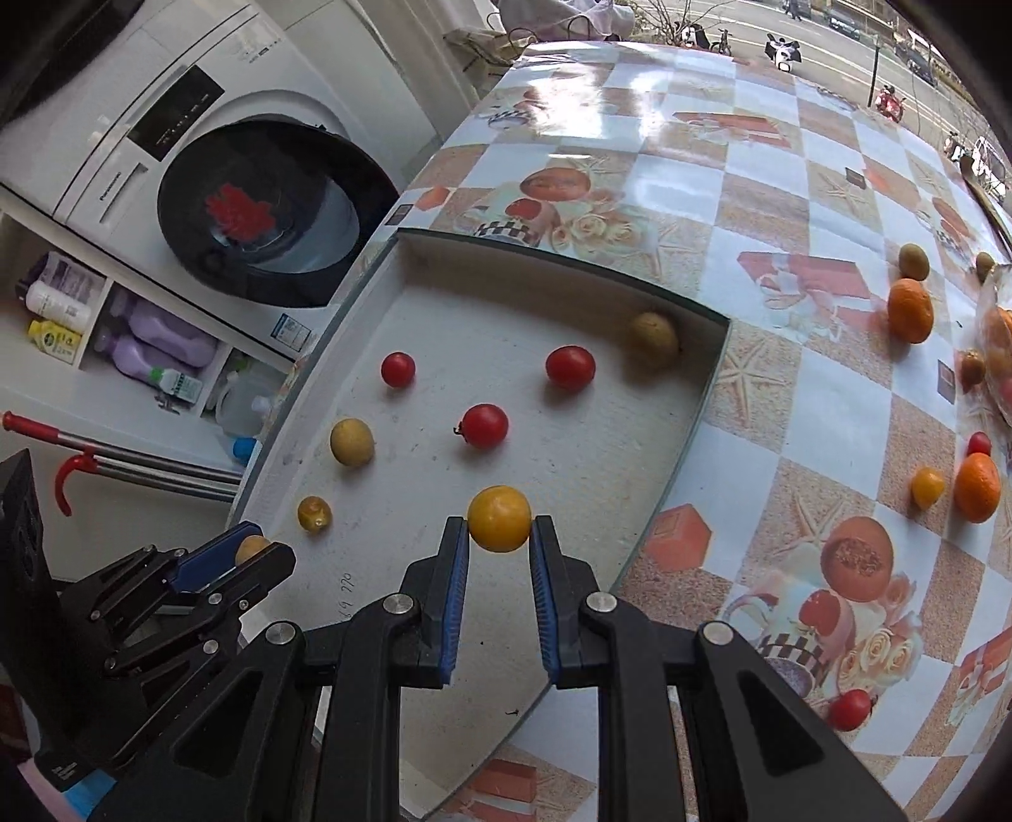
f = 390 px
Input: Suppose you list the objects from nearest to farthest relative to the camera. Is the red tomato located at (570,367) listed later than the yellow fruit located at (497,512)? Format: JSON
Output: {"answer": "yes"}
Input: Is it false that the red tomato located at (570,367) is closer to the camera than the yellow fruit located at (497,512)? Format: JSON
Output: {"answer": "yes"}
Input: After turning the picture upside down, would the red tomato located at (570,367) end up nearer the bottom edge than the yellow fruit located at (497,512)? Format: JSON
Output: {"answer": "yes"}
